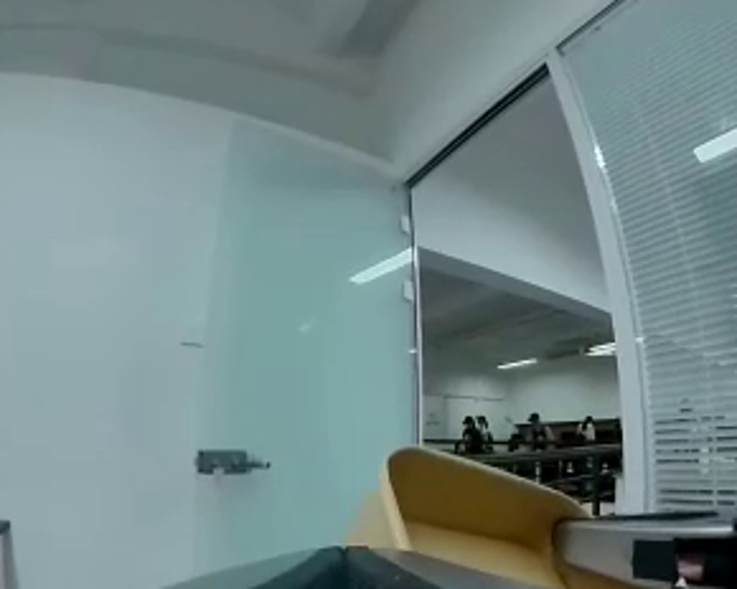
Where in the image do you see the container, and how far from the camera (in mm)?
[471, 498], 186 mm

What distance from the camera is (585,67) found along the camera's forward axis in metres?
1.250

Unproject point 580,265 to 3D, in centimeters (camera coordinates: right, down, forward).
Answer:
(203.8, -33.0, 352.7)

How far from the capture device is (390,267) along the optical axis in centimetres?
191.3

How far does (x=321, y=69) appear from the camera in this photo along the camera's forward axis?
8.293 ft

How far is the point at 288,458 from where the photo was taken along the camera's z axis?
1357 mm

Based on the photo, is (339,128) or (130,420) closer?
(130,420)

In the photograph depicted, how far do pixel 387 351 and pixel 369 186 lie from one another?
874 mm

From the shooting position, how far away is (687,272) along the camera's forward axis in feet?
2.883

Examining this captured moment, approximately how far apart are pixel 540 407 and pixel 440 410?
150.9 centimetres

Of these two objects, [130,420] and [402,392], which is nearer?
[130,420]

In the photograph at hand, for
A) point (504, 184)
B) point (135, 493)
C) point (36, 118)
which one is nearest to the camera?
point (135, 493)

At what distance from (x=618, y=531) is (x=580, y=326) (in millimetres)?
5799

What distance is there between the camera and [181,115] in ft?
5.516

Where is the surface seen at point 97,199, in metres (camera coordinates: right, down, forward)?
(-1.092, -0.430, 1.381)

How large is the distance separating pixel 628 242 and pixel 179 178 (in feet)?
5.598

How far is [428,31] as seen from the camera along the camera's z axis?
91.35 inches

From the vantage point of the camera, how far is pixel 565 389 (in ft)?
16.836
